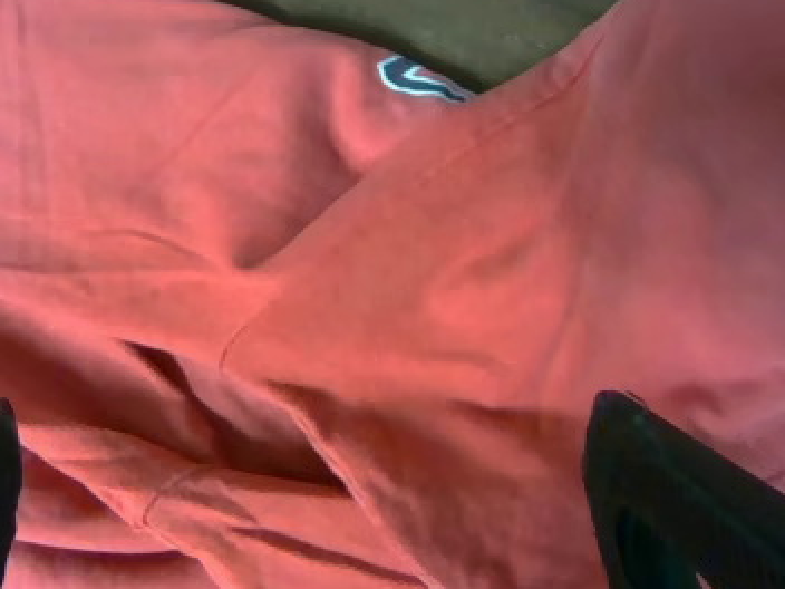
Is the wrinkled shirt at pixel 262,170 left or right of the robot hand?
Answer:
left
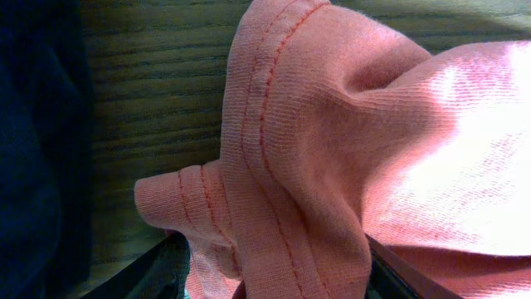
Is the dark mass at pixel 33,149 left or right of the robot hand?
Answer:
left
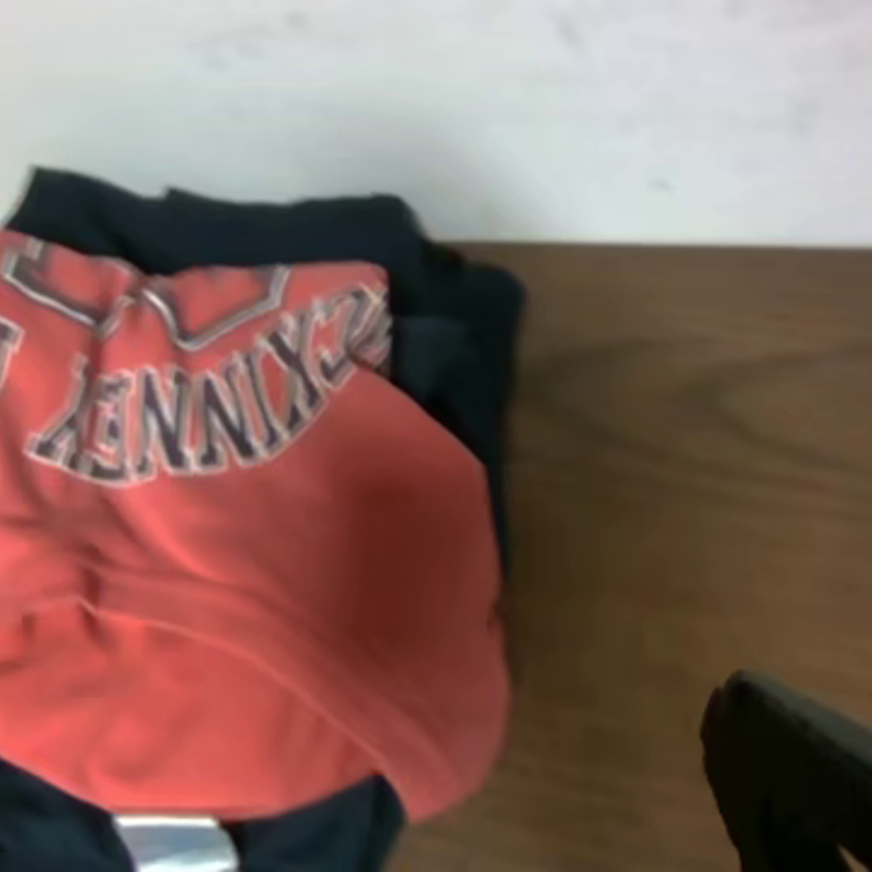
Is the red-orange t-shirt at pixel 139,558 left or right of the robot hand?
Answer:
left
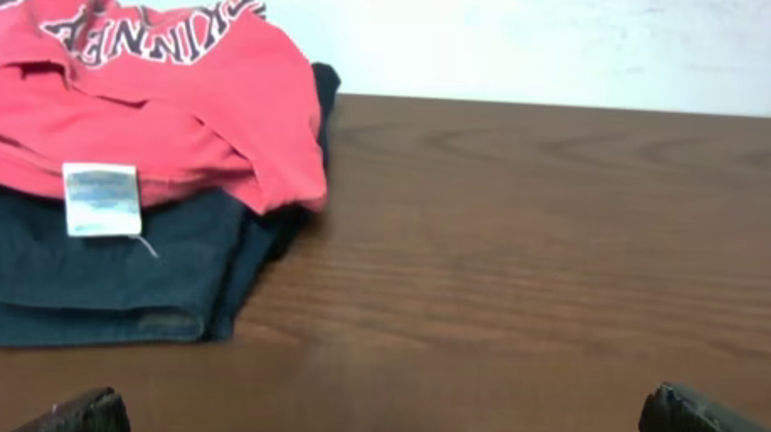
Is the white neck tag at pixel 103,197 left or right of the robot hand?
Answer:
left
